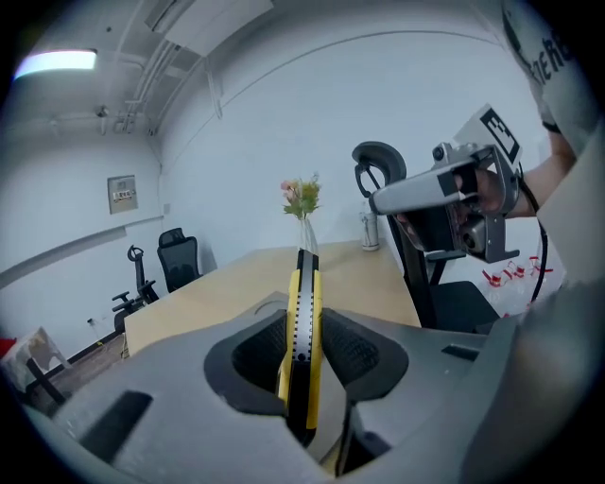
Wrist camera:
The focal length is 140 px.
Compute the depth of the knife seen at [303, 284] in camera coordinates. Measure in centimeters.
11.7 centimeters
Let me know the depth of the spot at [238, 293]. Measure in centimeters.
50.6 centimeters
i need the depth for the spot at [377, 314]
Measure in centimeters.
27.4 centimeters
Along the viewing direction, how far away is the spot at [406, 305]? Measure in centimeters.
26.6 centimeters
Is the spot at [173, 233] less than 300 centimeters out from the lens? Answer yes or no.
Yes
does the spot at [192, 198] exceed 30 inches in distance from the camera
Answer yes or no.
Yes
